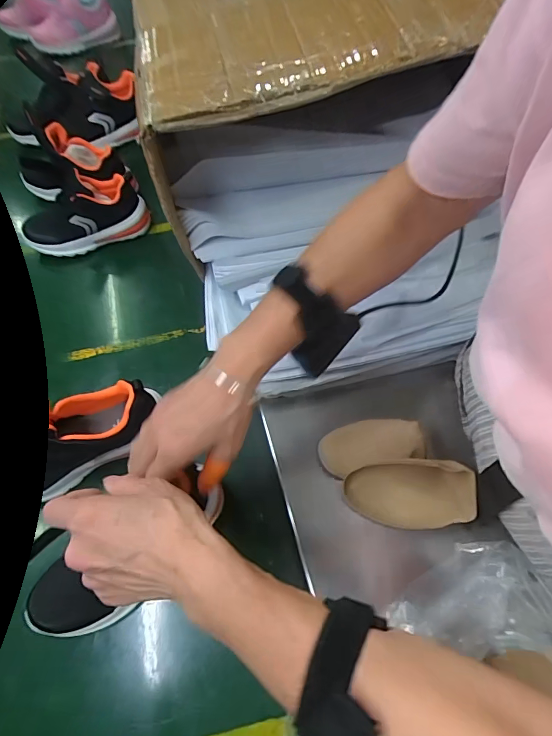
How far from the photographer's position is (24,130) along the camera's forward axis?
73.8cm

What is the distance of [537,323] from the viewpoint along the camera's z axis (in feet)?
0.637

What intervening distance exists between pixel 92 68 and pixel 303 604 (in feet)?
2.957

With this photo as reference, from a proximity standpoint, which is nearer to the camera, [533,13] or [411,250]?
[533,13]

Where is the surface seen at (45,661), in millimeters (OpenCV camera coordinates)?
(-233, 297, 414)

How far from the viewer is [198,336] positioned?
59.5 centimetres

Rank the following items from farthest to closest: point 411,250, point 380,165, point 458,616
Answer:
point 380,165 > point 458,616 > point 411,250

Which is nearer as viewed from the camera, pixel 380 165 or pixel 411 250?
pixel 411 250

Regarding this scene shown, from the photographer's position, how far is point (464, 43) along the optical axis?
341mm

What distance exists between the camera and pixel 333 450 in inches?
18.33

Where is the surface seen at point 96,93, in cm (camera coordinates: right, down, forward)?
(-30.3, -46.5, 69.5)

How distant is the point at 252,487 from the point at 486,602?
259 millimetres

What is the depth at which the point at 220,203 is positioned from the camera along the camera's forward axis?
1.577 ft

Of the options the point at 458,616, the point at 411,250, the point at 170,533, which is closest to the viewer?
the point at 170,533

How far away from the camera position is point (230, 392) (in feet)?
1.047

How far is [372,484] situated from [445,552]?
100 mm

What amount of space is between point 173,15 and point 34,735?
0.698 meters

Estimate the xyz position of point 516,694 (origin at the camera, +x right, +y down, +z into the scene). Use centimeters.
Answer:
(11.0, 15.0, 18.8)

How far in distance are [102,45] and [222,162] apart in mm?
773

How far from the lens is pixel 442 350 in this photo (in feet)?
1.698

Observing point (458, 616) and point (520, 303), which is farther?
point (458, 616)

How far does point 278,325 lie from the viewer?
31.8 centimetres

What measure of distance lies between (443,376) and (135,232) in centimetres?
51.9
